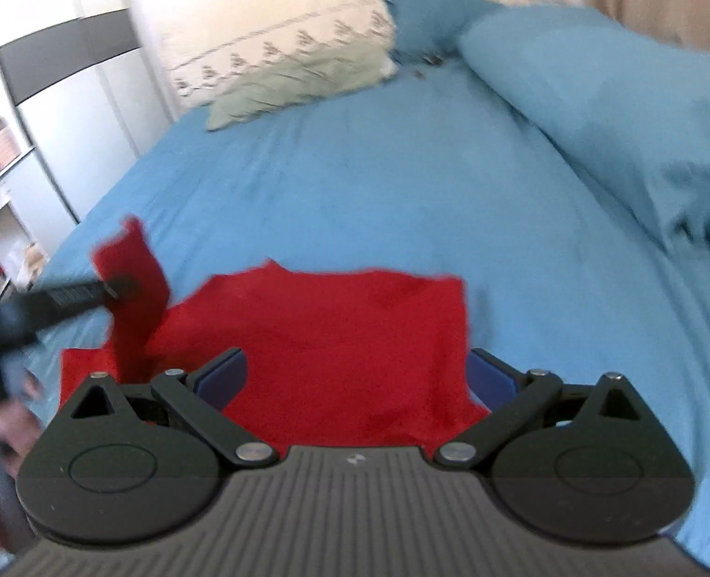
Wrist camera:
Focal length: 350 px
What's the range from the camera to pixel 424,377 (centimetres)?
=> 25.2
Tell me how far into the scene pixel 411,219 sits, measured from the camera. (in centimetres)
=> 39.8
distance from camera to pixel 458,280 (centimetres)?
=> 31.0
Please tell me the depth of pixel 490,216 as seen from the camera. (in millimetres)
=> 360
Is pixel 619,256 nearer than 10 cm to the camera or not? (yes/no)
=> No
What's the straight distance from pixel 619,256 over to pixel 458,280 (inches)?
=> 6.7
